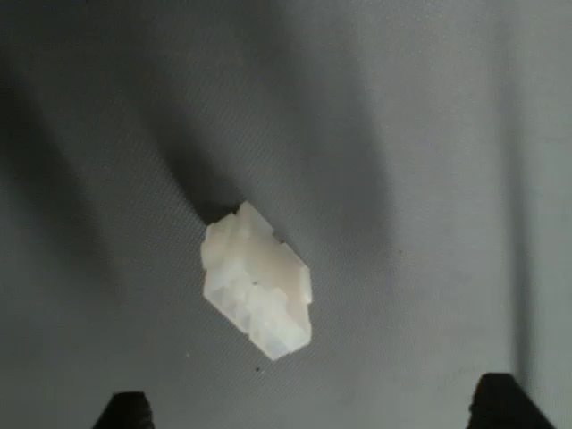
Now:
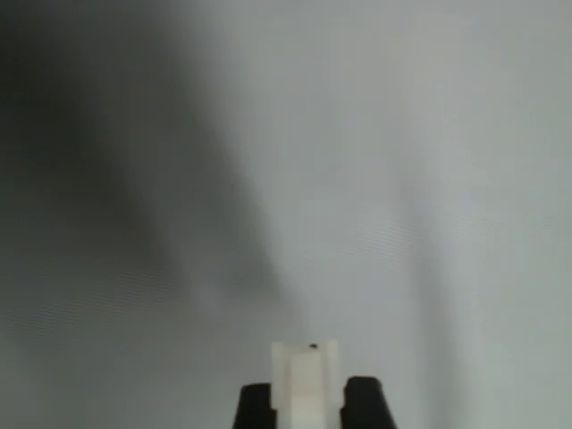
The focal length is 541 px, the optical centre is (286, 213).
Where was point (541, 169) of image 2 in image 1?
out of view
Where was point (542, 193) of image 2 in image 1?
out of view
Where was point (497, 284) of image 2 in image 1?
out of view
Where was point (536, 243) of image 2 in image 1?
out of view
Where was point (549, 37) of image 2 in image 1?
out of view
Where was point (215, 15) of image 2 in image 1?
out of view
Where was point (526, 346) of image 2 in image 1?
out of view
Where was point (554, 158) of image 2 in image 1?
out of view
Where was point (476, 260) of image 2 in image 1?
out of view
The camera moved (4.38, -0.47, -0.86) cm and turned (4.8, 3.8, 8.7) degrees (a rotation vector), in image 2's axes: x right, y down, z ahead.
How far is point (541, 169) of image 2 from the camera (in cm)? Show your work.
Same point in image 1: out of view, so can't triangulate
Depth ≈ 16.5 cm
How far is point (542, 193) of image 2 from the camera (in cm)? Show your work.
Same point in image 1: out of view, so can't triangulate
Depth ≈ 16.8 cm
